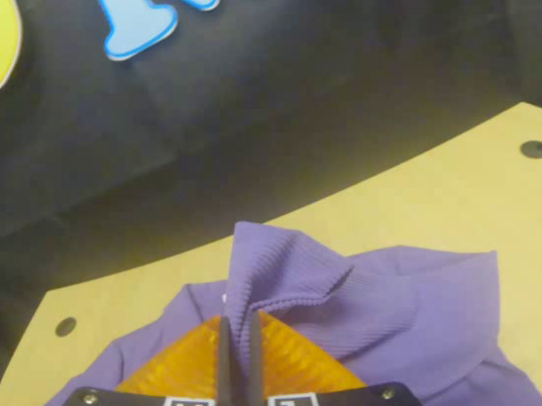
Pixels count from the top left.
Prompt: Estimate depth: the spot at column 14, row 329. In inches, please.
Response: 22.4 in.

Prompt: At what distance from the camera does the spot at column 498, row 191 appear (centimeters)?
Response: 29.1 cm.

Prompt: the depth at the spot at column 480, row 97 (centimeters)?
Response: 38.5 cm.

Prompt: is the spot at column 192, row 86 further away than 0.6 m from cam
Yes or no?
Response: No.

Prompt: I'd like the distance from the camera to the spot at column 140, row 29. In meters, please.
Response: 0.337 m.

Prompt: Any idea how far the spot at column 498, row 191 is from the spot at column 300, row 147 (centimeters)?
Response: 28.0 cm.

